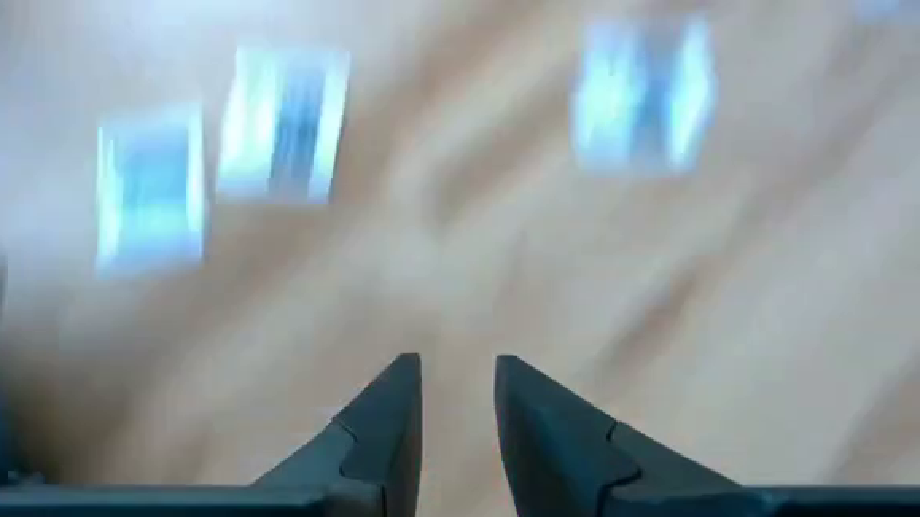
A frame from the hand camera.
### To grasp the white packet @ (152, 191), what opening width is needed, in cm?
5.3

